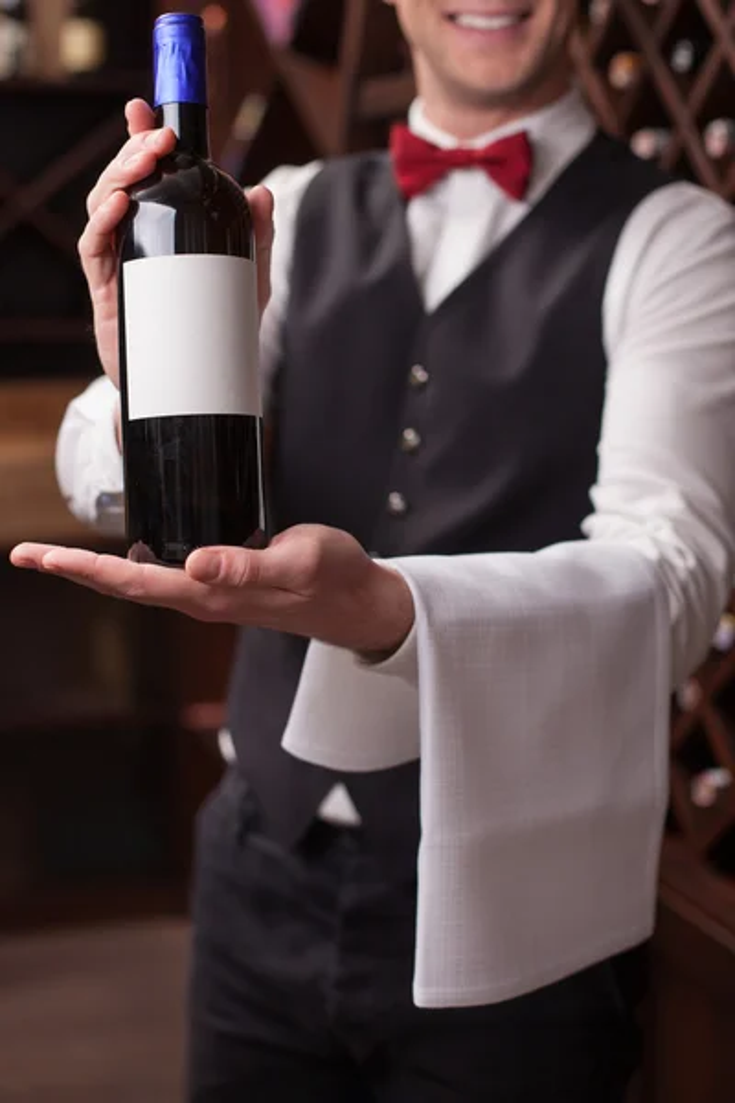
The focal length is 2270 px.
Q: The grey vest at (x=456, y=410) — real length? A rough figure will do.
A: Along its longest axis, the grey vest at (x=456, y=410) measures 2 feet.
Q: From end to end, how long is the wine bottle at (x=186, y=333)? A rough figure will do.
A: Taking its longest dimension, the wine bottle at (x=186, y=333) measures about 1 foot.
Q: Tell me how far into the scene the red bow tie at (x=443, y=160) sits, measured from the camera. A rough figure will do.
A: From the lens, the red bow tie at (x=443, y=160) is about 6 feet away.
